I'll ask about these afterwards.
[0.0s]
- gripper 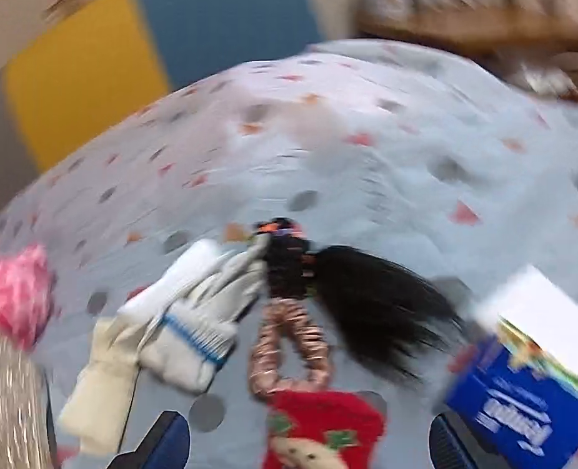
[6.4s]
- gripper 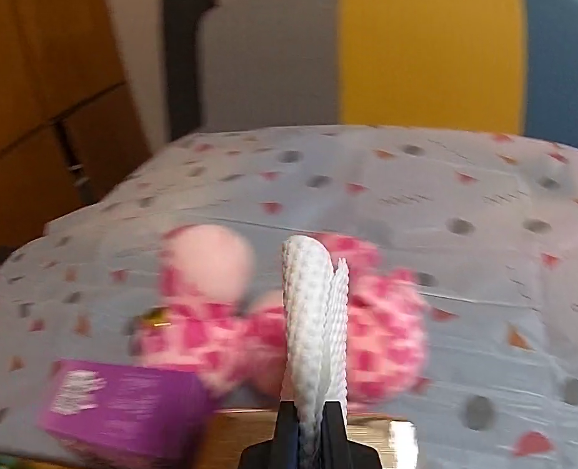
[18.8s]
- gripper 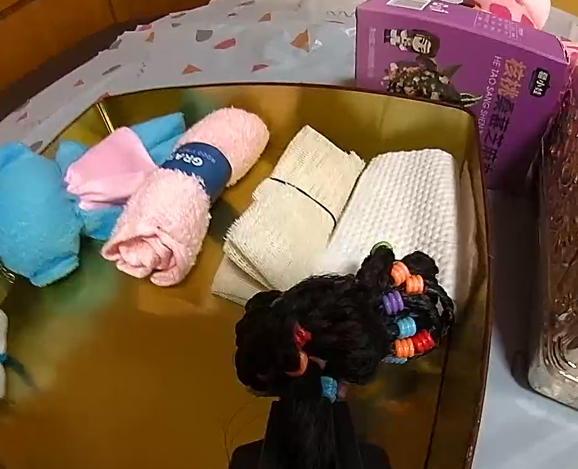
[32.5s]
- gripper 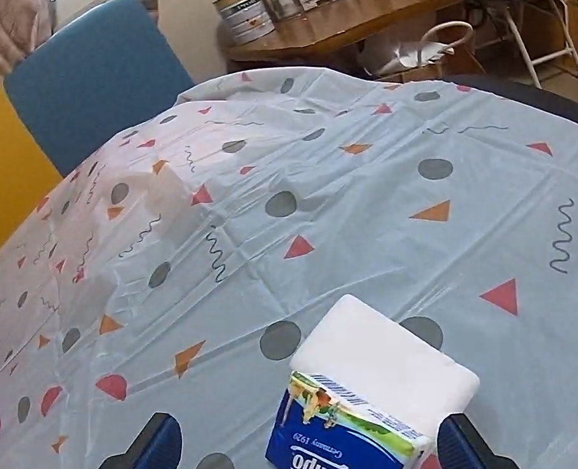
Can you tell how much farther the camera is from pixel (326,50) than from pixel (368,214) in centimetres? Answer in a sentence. How much farther pixel (326,50) is than pixel (368,214) from the camera: 39.4 centimeters.
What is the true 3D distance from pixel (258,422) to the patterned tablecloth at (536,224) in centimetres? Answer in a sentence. A straight line from pixel (258,422) to the patterned tablecloth at (536,224) would be 23.3 centimeters long.
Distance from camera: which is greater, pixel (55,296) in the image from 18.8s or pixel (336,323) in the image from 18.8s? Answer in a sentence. Between pixel (55,296) in the image from 18.8s and pixel (336,323) in the image from 18.8s, the more distant from the lens is pixel (55,296) in the image from 18.8s.
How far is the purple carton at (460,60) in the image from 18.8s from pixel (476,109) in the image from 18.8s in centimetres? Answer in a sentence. A straight line from the purple carton at (460,60) in the image from 18.8s to pixel (476,109) in the image from 18.8s would be 3.1 centimeters long.
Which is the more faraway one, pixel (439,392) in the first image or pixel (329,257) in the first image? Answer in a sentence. Between pixel (439,392) in the first image and pixel (329,257) in the first image, the object deeper in the scene is pixel (329,257) in the first image.
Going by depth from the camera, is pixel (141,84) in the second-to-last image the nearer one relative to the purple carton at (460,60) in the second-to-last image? no
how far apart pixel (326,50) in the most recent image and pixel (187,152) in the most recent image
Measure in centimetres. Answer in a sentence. Pixel (326,50) in the most recent image and pixel (187,152) in the most recent image are 40.1 centimeters apart.
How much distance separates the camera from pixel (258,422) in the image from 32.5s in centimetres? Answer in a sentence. Pixel (258,422) in the image from 32.5s has a depth from the camera of 21.4 centimeters.
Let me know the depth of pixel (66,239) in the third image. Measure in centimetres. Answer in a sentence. Along the camera's viewing axis, pixel (66,239) in the third image is 19.2 centimeters out.
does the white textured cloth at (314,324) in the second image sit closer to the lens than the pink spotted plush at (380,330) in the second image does yes
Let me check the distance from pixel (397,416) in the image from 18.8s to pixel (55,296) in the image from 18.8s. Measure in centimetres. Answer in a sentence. The distance from pixel (397,416) in the image from 18.8s to pixel (55,296) in the image from 18.8s is 20.4 centimeters.
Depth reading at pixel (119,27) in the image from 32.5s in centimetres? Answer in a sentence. The camera sees pixel (119,27) in the image from 32.5s at a depth of 75.5 centimeters.
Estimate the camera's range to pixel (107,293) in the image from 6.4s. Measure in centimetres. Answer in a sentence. Pixel (107,293) in the image from 6.4s is at a depth of 45.0 centimeters.
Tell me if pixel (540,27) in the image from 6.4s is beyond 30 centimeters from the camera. yes
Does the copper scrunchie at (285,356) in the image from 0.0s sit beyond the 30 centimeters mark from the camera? no
